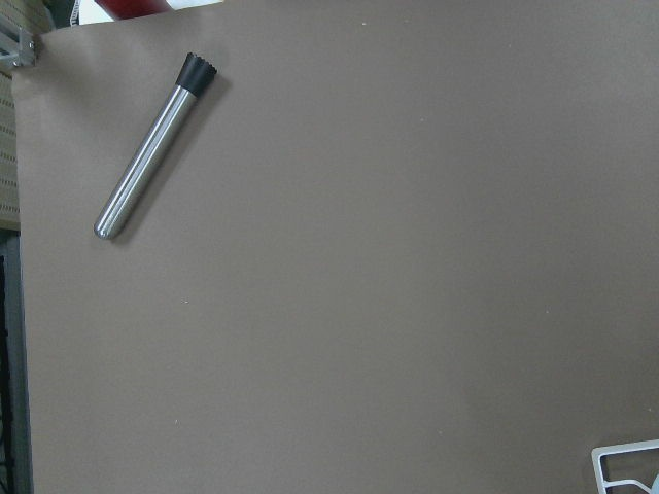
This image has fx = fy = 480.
pixel (x=417, y=319) depth estimate	45.3 cm
pixel (x=603, y=73) depth estimate	45.2 cm
pixel (x=244, y=38) depth estimate	49.9 cm
pixel (x=292, y=178) depth estimate	48.0 cm
pixel (x=612, y=94) depth estimate	44.9 cm
pixel (x=51, y=414) depth estimate	48.8 cm
estimated depth of pixel (x=523, y=144)	45.5 cm
range pixel (x=417, y=319) to pixel (x=523, y=144)	19.4 cm
